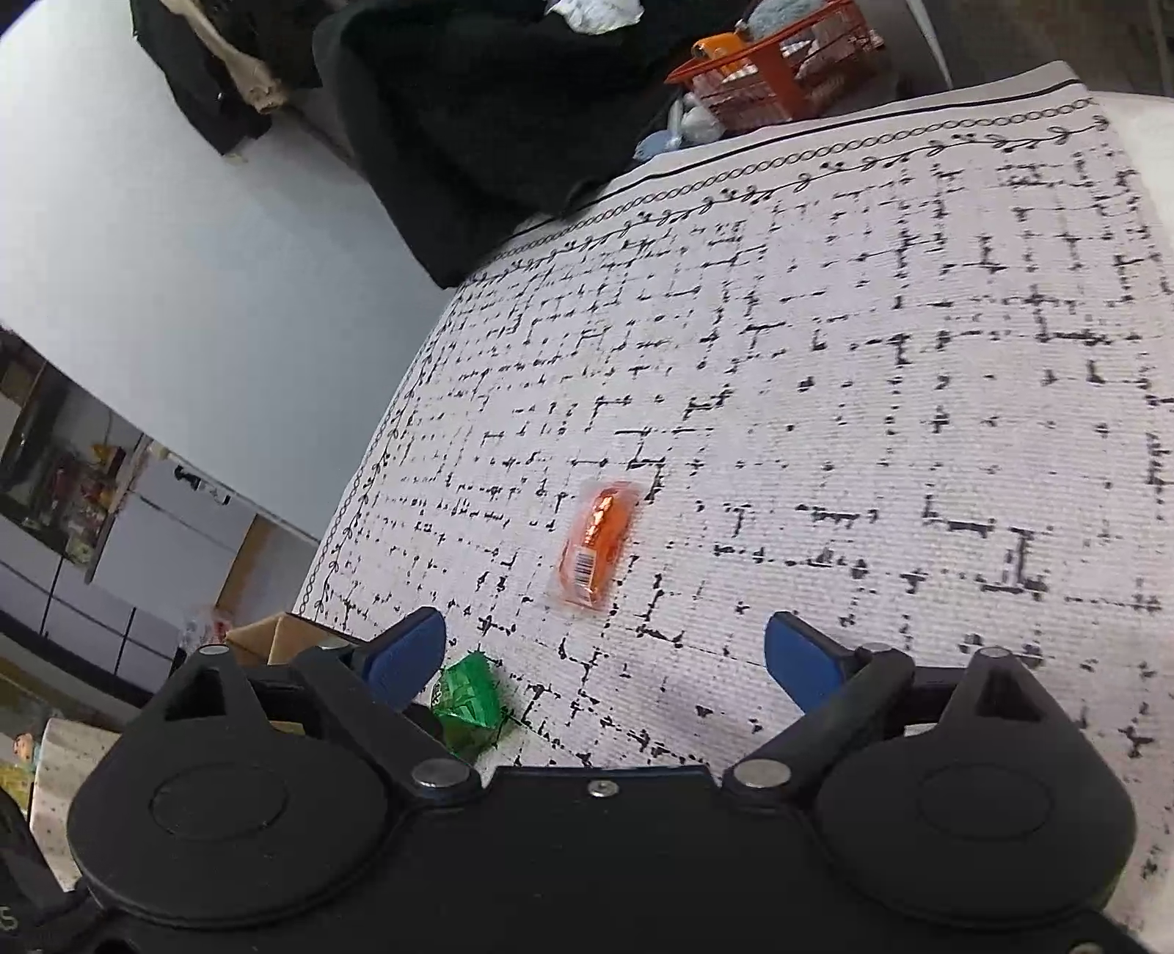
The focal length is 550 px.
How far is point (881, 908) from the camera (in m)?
0.034
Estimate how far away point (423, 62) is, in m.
0.389
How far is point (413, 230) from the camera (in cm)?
53.6
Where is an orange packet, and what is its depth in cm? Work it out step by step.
Location: (599, 543)
Edges: (573, 603), (615, 482)
Span in pixels = √((615 - 573)² + (603 - 482)²) = 128 px
True span ≈ 5.9 cm
Distance from the camera = focal length × true span / span in pixels = 550 × 5.9 / 128 = 25.4 cm
